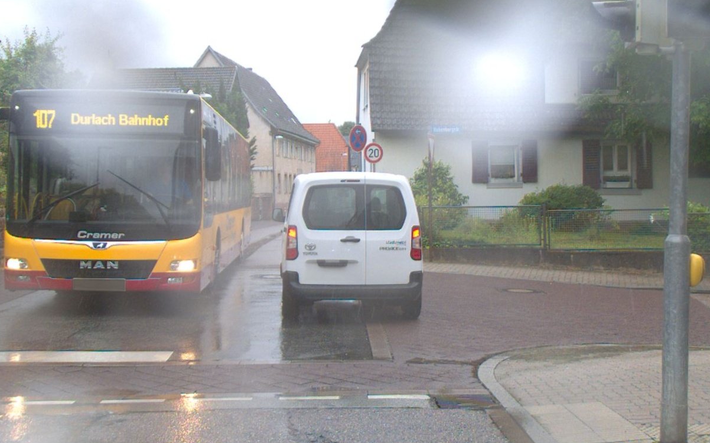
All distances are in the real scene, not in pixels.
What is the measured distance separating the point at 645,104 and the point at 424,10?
29.7 ft

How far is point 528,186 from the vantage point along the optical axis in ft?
98.2

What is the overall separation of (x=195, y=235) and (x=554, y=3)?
14.8 m

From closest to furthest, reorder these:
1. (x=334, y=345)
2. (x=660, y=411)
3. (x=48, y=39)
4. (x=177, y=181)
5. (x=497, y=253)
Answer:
(x=660, y=411) → (x=334, y=345) → (x=177, y=181) → (x=497, y=253) → (x=48, y=39)

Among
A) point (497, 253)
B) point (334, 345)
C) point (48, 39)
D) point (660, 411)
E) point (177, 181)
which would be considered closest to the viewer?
point (660, 411)

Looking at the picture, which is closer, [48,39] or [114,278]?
[114,278]

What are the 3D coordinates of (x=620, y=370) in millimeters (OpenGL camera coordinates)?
(2435, -1305, -8764)

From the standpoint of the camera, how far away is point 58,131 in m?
12.2

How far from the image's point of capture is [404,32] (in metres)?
32.1

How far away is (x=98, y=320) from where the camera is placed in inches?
483

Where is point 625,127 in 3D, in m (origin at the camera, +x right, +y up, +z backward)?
(7.77, 2.59, -27.32)

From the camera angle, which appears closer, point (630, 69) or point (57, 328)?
point (57, 328)

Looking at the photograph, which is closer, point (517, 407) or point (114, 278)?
point (517, 407)

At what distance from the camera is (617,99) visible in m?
30.4

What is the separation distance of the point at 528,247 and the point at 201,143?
9.35 metres

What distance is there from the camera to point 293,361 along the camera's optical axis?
9.31 meters

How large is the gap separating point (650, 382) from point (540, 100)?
2336 cm

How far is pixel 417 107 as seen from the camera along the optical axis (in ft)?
98.7

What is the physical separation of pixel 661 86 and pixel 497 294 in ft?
39.2

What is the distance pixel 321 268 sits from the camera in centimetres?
1167

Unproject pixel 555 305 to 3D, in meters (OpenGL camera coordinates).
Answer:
(2.93, -1.17, -13.95)

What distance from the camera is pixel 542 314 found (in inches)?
518

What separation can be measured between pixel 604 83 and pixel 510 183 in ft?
14.8
